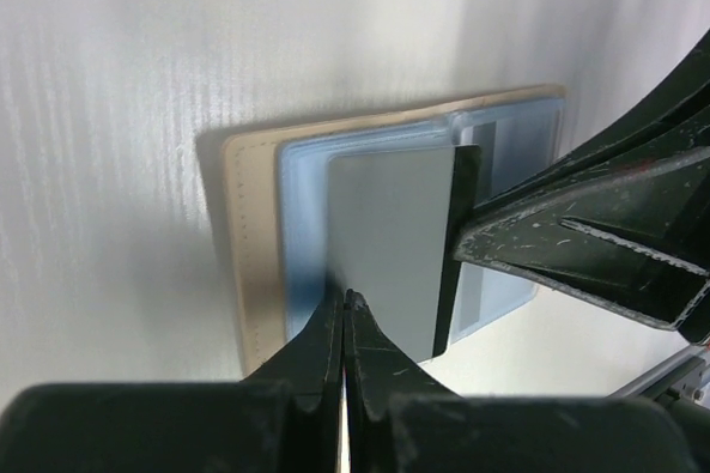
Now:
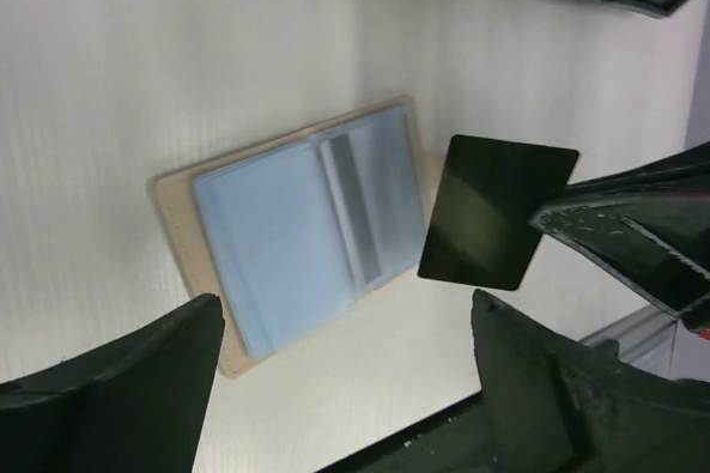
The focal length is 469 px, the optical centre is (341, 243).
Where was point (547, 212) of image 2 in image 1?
moved
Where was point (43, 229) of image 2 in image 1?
[56, 238]
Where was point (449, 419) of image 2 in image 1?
hidden
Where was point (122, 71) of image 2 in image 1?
out of view
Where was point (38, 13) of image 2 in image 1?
out of view
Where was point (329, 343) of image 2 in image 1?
hidden
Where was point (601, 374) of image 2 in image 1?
on the gripper
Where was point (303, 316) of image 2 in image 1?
hidden
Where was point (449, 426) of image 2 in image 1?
out of view
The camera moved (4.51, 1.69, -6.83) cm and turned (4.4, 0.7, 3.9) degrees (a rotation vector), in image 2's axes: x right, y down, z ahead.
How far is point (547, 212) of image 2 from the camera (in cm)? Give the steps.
In image 1: it moved, so can't triangulate
Depth ≈ 20.5 cm
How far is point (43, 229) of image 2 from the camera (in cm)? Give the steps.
In image 1: (56, 238)
Lens distortion: small
Without the rotation = (56, 238) rotated by (-4.4, -0.7, -3.9) degrees = (49, 294)
Shift in y = 294 − 229 = 65 px
Pixels from centre = 294 − 243 = 51 px
Depth = (focal length × move down − pixels from centre × move ahead) / shift = (469 × 1.69 − 51 × (-6.83)) / 65 = (792.61 − (-348.33)) / 65 = 1140.94 / 65 = 17.6 cm
